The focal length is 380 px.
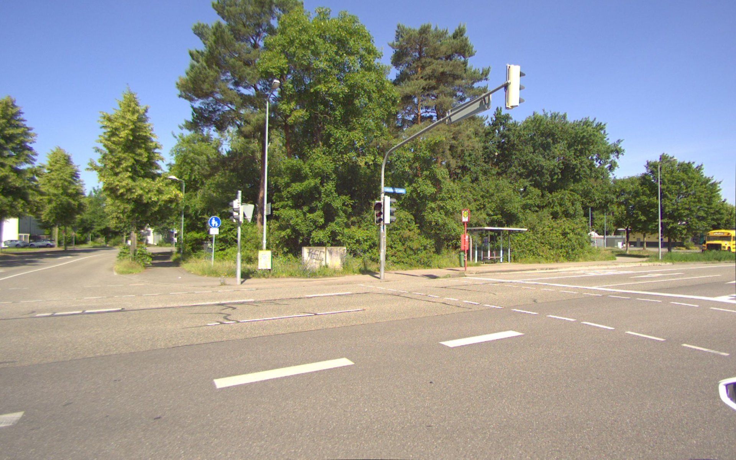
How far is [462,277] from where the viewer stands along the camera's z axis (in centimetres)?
1524

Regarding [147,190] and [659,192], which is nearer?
[147,190]

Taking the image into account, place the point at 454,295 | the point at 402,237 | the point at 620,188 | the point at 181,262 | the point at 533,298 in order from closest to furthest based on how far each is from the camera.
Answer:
the point at 533,298 → the point at 454,295 → the point at 402,237 → the point at 181,262 → the point at 620,188

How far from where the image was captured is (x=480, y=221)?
3010 cm

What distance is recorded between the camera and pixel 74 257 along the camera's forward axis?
33615mm

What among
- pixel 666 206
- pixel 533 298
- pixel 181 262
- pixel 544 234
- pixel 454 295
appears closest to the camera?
pixel 533 298

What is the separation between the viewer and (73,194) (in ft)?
161

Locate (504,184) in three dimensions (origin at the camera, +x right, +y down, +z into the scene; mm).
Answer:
(11757, -4122, 33212)

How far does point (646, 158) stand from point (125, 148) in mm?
45929

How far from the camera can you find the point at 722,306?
8.08 meters

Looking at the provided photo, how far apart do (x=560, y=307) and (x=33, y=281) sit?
59.1ft

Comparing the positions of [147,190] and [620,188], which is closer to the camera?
[147,190]

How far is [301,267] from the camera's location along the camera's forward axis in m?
18.2

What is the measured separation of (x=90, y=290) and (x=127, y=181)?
12.1 m

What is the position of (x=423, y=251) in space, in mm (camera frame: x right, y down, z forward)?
(3143, 1076, 22615)

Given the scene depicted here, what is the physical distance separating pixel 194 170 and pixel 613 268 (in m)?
32.2

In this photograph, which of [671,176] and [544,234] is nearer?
[544,234]

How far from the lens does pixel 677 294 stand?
31.2ft

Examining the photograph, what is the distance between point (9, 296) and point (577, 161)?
4060 cm

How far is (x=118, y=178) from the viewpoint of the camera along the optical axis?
23.0 metres

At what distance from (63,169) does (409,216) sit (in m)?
46.5

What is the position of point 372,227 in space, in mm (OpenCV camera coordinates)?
(95, -285, 23629)

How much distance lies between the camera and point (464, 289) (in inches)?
436
